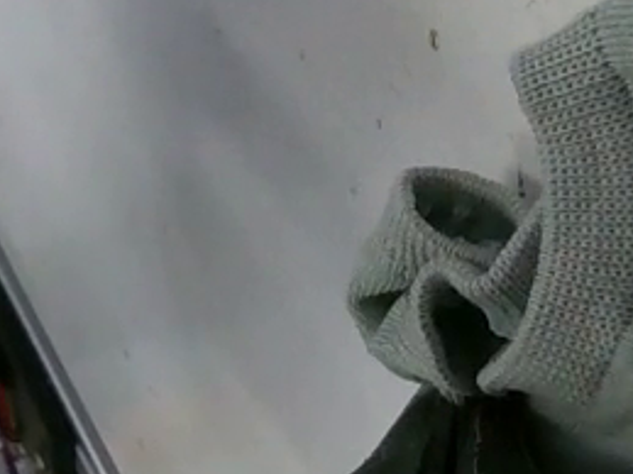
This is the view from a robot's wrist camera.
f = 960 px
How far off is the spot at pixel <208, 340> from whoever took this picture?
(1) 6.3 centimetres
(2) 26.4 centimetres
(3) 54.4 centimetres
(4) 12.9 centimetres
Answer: (2) 26.4 centimetres
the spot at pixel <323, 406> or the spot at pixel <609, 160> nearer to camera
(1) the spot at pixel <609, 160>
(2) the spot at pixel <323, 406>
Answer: (1) the spot at pixel <609, 160>
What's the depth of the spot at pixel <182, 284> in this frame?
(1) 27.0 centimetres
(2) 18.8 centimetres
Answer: (1) 27.0 centimetres
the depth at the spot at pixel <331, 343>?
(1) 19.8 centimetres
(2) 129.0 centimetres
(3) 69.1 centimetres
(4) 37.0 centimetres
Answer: (1) 19.8 centimetres
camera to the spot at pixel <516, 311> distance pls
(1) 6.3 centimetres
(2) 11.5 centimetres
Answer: (2) 11.5 centimetres
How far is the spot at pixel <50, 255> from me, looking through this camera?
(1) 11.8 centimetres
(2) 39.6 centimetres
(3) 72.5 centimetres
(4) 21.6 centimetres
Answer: (2) 39.6 centimetres
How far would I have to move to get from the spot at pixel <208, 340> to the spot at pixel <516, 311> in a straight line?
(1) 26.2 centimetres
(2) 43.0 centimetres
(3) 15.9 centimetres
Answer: (3) 15.9 centimetres
